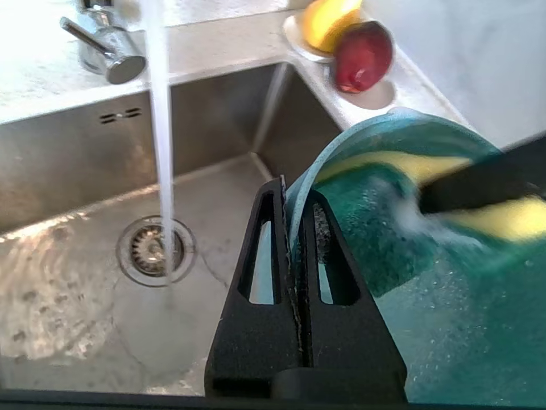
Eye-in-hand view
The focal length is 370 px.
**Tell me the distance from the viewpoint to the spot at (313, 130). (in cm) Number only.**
57

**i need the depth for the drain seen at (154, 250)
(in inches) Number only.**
23

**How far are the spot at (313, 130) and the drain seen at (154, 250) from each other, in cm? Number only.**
31

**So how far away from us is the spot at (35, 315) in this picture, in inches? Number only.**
19

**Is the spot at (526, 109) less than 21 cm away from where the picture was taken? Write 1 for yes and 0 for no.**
0

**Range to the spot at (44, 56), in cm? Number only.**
43

